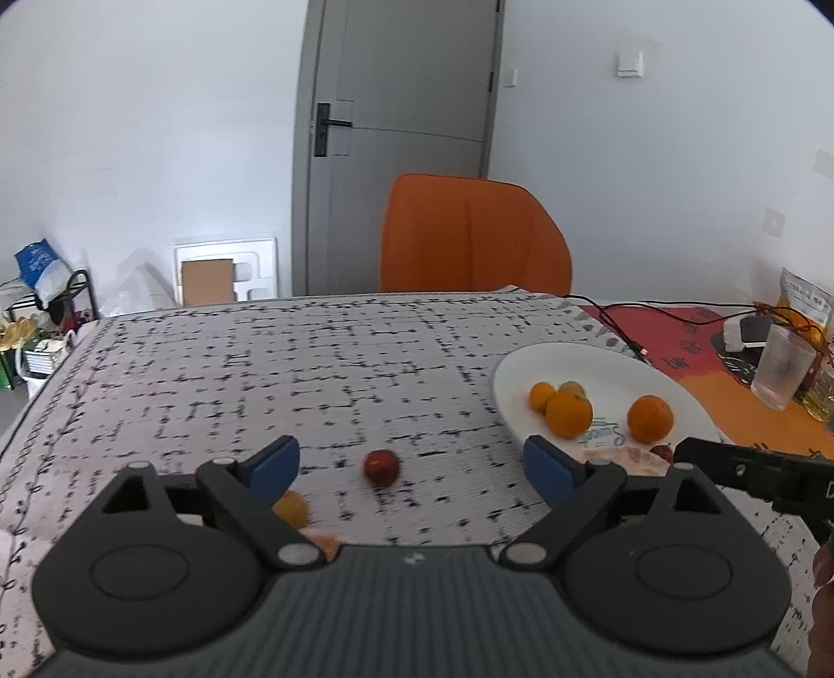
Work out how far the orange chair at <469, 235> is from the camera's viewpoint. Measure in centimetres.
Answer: 82.8 centimetres
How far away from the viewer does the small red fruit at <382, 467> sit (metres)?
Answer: 0.230 metres
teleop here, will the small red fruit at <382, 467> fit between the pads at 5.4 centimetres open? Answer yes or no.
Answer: yes
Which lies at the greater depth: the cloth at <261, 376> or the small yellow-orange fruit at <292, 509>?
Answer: the cloth
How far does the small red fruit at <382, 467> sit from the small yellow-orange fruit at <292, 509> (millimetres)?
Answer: 62 millimetres
